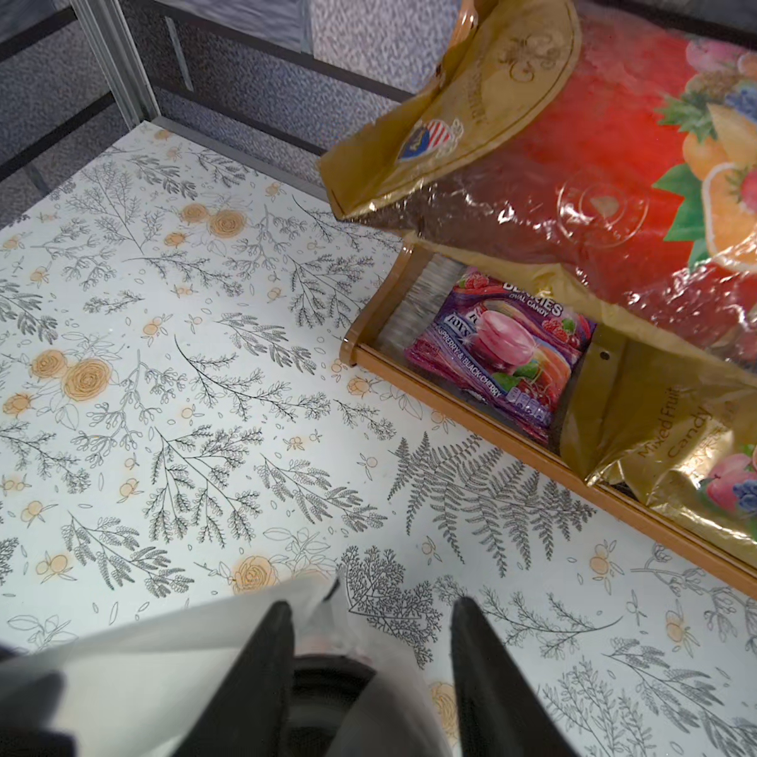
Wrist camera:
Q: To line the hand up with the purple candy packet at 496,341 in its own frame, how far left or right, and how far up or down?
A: right by 0.103m and down by 0.040m
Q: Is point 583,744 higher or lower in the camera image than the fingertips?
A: lower
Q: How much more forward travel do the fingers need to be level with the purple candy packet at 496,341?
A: 0.265m
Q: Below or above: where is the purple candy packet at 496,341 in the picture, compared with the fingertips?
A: above
